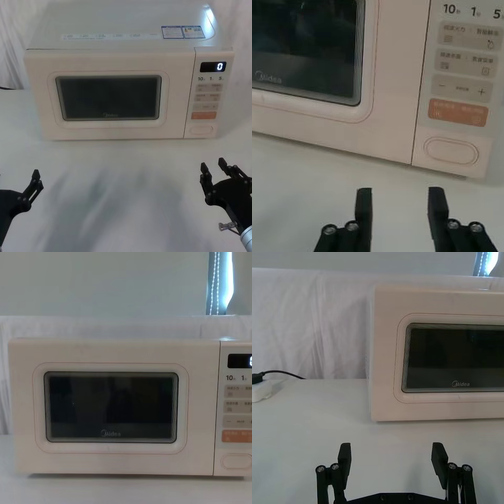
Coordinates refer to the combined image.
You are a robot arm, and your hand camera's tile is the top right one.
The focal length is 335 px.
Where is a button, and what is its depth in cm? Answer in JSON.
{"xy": [452, 150], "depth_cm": 35.6}
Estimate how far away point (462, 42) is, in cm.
31.2
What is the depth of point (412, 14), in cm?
31.5
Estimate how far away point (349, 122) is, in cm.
37.6
